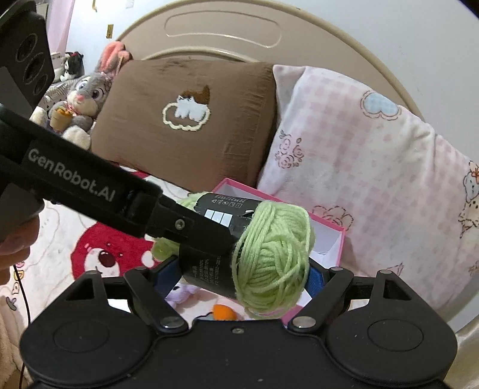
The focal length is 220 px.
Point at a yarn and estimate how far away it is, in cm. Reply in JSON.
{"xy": [270, 258], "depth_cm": 10.5}
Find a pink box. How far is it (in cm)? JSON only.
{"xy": [326, 233], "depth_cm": 44.8}
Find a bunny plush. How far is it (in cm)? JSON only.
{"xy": [83, 95], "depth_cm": 58.4}
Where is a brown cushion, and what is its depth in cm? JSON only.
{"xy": [188, 120], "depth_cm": 49.0}
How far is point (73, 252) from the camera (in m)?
0.418
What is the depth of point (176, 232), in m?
0.090
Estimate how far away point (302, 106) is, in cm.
37.4
